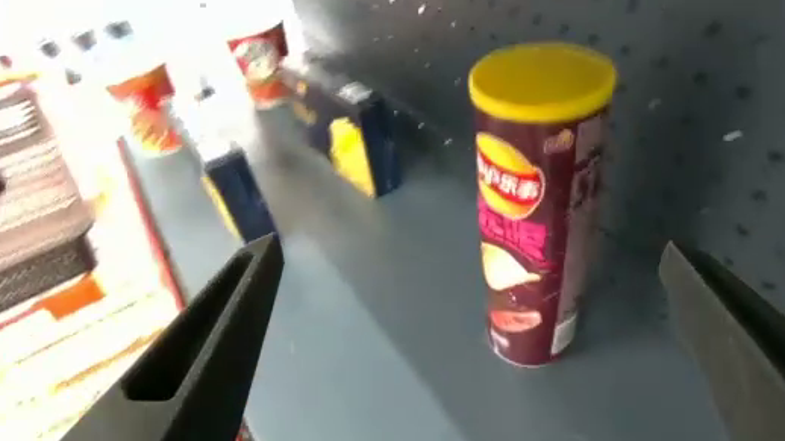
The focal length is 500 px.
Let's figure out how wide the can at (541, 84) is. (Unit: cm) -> 6.6 centimeters
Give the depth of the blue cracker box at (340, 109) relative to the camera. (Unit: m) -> 0.476 meters
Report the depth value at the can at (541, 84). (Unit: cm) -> 23.2 centimeters
